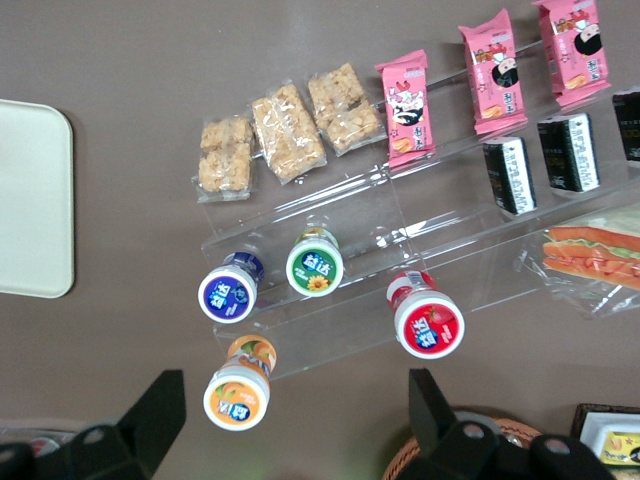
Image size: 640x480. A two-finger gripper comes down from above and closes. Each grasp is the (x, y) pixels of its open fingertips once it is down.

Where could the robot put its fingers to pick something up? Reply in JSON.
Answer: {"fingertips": [[374, 120], [430, 110]]}

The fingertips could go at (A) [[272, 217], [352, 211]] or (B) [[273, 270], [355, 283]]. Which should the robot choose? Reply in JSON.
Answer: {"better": "B", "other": "misses"}

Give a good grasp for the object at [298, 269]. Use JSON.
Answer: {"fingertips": [[280, 256], [352, 265]]}

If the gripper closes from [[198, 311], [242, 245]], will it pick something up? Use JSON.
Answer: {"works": true}

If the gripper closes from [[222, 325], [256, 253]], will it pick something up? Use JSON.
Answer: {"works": true}

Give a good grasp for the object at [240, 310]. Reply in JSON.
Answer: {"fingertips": [[203, 265], [262, 308]]}

